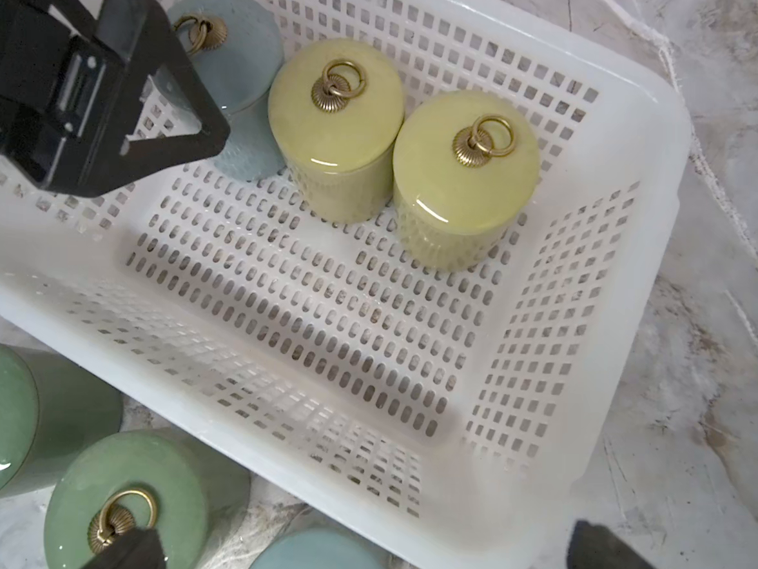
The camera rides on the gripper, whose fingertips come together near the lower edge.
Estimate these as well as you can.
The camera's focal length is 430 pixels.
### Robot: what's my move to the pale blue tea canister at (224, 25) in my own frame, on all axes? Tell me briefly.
0.084 meters left, 0.109 meters up and 0.223 meters forward.

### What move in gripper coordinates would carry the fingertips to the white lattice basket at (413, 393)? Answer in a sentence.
Measured from the fingertips in the end effector's frame, the white lattice basket at (413, 393) lies 0.030 meters right, 0.102 meters down and 0.185 meters forward.

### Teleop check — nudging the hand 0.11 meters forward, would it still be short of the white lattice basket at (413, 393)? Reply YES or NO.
YES

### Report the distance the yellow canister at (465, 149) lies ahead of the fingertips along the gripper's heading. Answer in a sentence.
The yellow canister at (465, 149) is 0.179 meters ahead.

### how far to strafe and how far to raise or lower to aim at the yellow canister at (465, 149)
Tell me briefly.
Approximately 0.050 meters right and 0.053 meters up.

